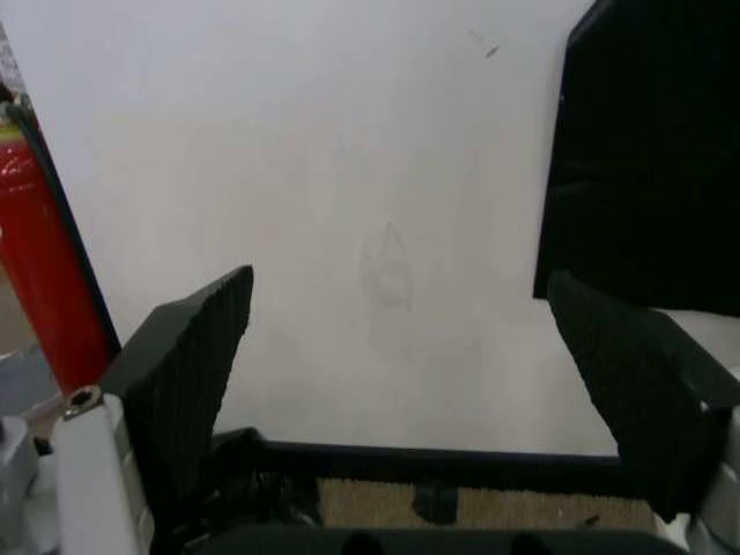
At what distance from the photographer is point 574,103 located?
357 millimetres

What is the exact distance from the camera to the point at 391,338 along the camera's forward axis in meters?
0.492

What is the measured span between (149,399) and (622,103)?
16.13 inches

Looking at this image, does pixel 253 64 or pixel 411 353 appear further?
pixel 411 353

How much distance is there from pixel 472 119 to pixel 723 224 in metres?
0.253

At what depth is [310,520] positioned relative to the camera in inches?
20.87

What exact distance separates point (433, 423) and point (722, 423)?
478 mm

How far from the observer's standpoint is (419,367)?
50.2 cm

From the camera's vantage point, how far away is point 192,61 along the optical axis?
0.408 metres

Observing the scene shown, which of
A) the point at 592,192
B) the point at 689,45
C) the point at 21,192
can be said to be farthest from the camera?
the point at 21,192

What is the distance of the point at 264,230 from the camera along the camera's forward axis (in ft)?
1.529

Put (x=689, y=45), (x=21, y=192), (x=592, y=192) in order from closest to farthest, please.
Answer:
(x=689, y=45) → (x=592, y=192) → (x=21, y=192)

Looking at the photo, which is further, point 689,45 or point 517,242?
point 517,242

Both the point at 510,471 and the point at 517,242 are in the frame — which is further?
the point at 510,471

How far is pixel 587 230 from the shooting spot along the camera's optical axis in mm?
398

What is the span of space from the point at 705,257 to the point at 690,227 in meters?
0.034

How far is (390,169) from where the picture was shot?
1.367 ft

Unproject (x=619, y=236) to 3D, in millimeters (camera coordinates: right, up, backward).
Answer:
(262, 34, -390)

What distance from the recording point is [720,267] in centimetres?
38.1

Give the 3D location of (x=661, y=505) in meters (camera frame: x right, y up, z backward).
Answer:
(0.064, -0.037, -0.081)

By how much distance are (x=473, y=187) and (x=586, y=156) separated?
0.364ft

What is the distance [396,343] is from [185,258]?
0.964 feet

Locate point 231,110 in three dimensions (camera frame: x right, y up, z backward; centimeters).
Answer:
(-15.4, 14.3, -42.0)
